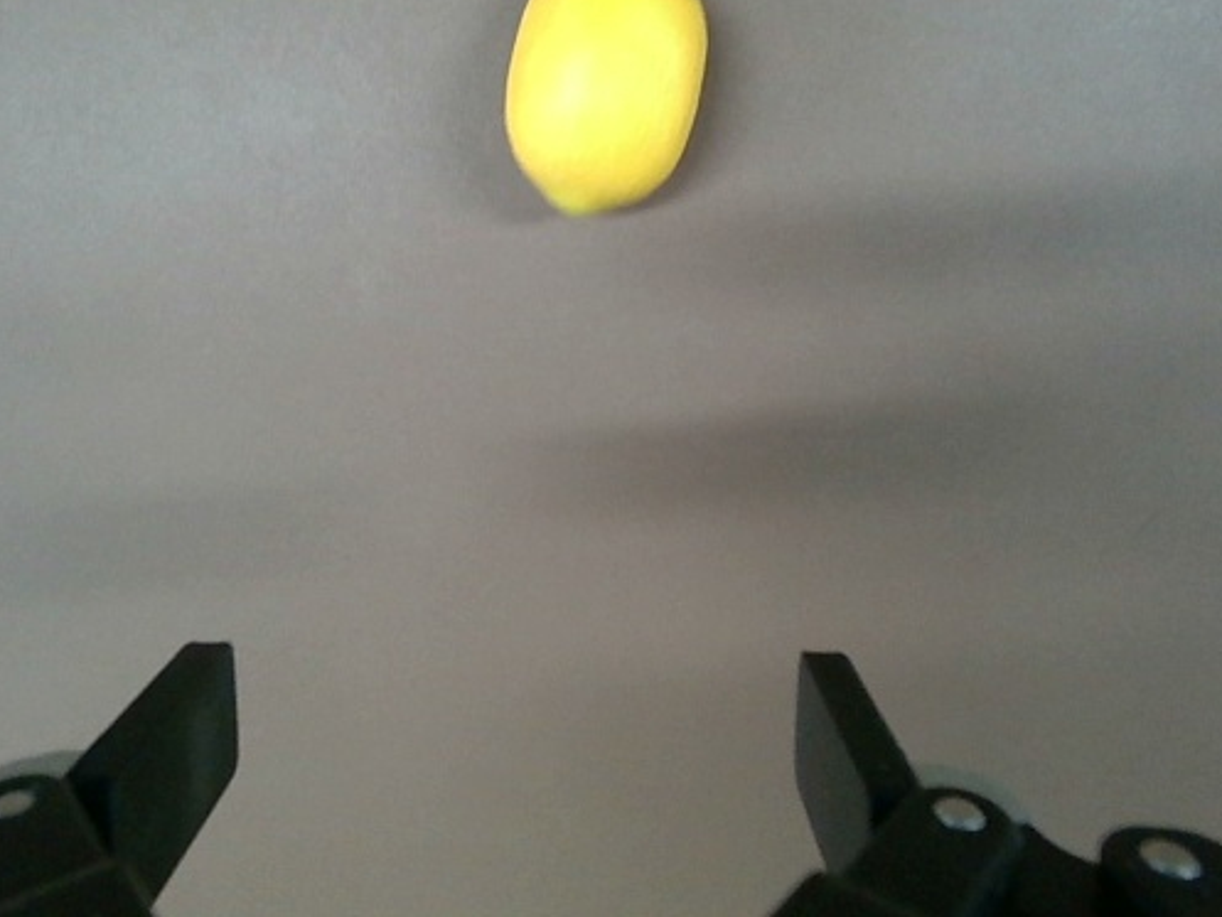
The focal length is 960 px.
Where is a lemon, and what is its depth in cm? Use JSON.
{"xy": [608, 77], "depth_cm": 27.3}
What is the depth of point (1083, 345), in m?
0.35
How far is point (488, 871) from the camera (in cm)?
39.6
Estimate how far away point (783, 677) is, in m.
0.38
